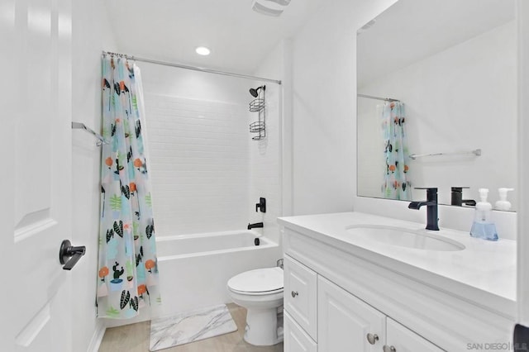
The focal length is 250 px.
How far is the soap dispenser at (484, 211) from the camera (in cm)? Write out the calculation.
Endpoints: (488, 189), (477, 238)
Physical span ≈ 18.2 cm
Span in pixels = √((488 - 477)² + (238 - 189)²) = 50 px
Distance = focal length · physical span / span in pixels = 250 · 18.2 / 50 = 91.0 cm
